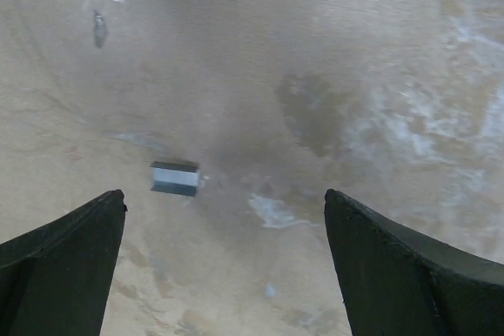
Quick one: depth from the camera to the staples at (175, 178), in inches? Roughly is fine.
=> Around 7 inches.
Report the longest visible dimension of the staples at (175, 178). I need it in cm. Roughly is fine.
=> Around 2 centimeters.
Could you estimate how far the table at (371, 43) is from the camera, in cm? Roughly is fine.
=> Around 14 centimeters.
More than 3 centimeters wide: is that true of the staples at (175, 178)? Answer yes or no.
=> No.
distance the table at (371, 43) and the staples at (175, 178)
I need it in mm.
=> Around 101 millimeters.
